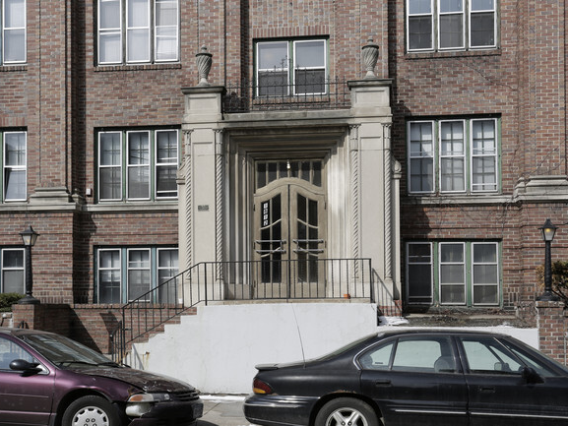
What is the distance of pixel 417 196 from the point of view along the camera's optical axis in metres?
17.7

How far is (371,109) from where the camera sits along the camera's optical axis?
54.1 ft

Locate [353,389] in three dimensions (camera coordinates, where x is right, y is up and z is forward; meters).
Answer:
(0.80, -2.02, 9.09)

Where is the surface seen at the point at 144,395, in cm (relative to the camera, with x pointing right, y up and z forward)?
(-165, -216, 938)

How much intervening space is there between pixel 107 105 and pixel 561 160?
34.0 feet

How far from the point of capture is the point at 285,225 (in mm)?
17469

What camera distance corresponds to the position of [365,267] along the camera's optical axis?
52.9 feet

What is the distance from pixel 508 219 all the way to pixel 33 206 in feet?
35.2

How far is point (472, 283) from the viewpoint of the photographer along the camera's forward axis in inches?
688

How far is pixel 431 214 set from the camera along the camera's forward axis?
17.6 meters

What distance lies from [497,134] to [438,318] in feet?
15.1

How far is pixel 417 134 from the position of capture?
17.9 metres

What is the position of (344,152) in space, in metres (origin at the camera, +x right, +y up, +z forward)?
(1.29, 1.29, 17.01)

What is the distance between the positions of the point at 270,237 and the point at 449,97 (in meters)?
5.10

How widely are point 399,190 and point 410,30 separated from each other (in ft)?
13.0

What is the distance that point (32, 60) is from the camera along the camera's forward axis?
18.9 meters

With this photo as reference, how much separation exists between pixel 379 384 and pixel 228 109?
10132 mm

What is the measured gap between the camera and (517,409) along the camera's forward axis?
8.81 metres
